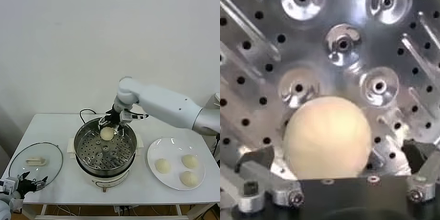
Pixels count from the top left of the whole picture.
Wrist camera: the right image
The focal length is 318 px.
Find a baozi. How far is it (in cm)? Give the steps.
Pixel: (324, 135)
Edge pixels: (284, 137), (370, 137)
Apparent size = 370 - 284 = 86 px
Physical size ~ 6.8 cm
Depth = focal length * physical size / apparent size = 318 * 6.8 / 86 = 25.1 cm
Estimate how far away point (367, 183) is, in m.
0.160
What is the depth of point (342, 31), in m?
0.258
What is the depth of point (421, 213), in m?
0.138
